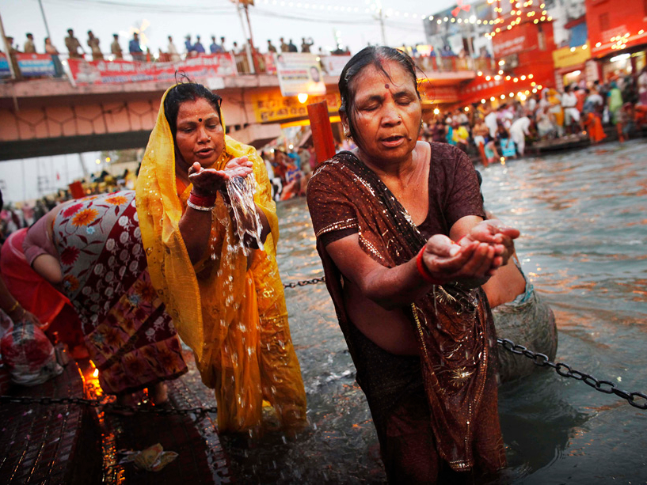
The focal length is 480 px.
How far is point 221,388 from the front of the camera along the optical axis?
113 inches

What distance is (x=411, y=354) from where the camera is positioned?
6.12ft

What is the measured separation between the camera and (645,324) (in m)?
3.35

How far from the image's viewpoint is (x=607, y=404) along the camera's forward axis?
262 centimetres

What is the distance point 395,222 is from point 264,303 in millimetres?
1375

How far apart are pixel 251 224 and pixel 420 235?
1150mm

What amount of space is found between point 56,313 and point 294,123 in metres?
24.7

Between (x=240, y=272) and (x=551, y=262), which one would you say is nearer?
(x=240, y=272)

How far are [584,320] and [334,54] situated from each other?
24.5m

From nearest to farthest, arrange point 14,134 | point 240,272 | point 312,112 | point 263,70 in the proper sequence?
point 240,272 → point 312,112 → point 14,134 → point 263,70

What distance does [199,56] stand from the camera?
63.5 feet

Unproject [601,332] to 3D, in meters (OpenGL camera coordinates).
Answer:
(2.02, -0.66, -3.40)

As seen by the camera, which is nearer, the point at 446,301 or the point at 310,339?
the point at 446,301

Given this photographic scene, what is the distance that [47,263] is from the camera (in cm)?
347

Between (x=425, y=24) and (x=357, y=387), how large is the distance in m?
56.1

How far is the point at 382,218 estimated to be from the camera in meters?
1.72

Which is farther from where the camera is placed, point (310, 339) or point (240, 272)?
point (310, 339)

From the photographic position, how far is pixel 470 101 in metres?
34.5

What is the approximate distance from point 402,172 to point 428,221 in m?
0.22

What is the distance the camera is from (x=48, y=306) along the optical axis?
443 centimetres

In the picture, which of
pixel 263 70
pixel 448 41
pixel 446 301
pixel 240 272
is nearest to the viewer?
pixel 446 301

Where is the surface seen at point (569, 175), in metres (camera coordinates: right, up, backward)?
(5.60, 1.53, -10.66)

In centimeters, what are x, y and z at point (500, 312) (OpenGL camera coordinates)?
(109, -43, -288)
